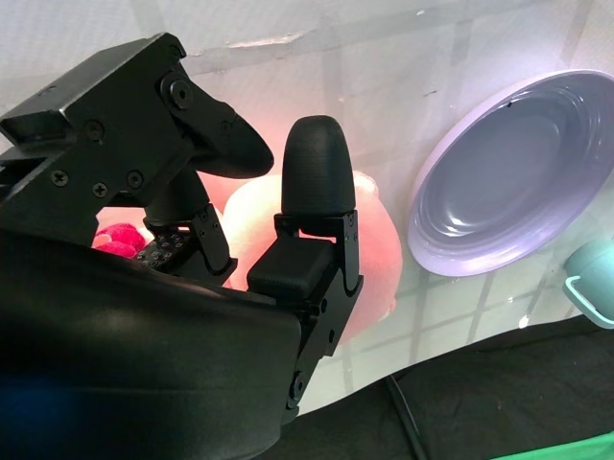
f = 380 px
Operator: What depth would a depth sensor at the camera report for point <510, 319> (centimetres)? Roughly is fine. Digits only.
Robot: 52
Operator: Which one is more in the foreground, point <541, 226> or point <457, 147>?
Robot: point <457, 147>
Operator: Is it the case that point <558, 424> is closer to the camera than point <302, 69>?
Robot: No
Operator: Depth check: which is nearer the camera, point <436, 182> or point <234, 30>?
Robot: point <234, 30>
